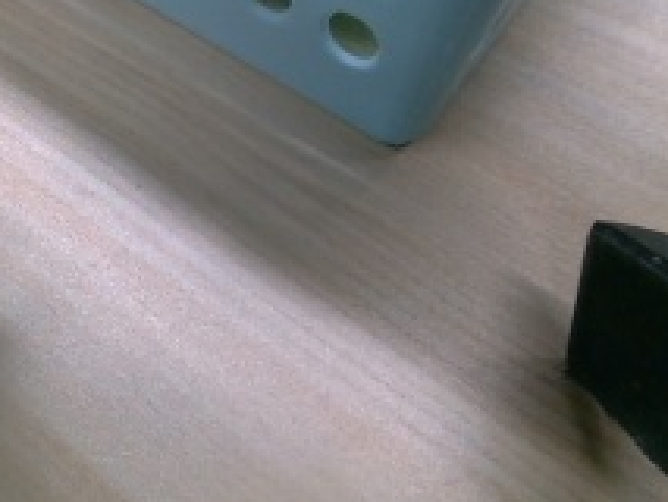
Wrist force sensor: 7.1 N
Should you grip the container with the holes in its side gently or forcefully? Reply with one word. Gently
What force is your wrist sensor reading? 7.1 N
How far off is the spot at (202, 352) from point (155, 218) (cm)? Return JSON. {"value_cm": 2.3}
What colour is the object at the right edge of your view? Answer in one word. Black
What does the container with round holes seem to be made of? It seems to be made of plastic.
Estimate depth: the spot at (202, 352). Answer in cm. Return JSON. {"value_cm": 9.9}
